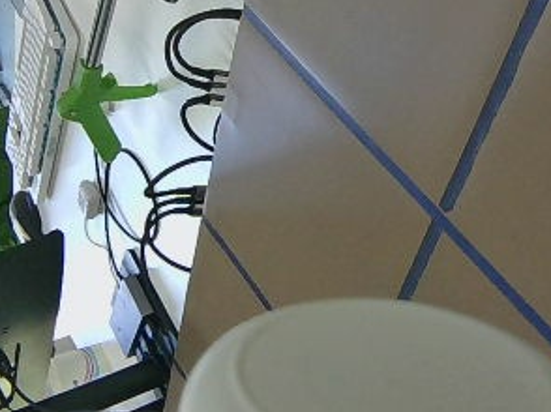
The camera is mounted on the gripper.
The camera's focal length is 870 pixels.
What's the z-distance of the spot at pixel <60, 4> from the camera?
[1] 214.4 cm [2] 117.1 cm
2
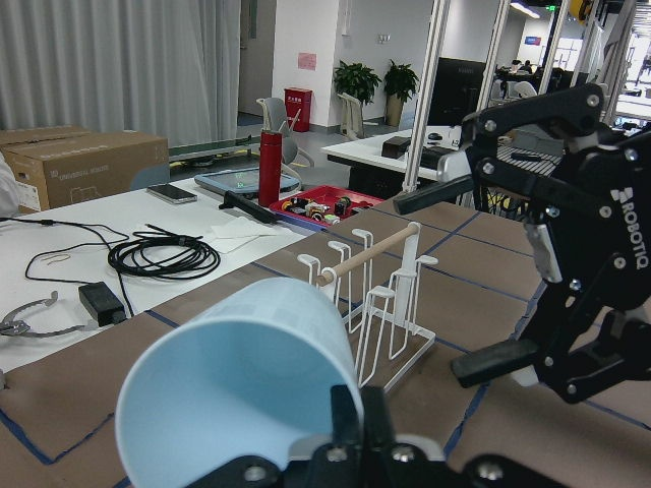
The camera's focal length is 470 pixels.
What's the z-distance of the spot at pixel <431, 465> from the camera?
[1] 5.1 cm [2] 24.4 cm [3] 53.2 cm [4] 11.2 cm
4
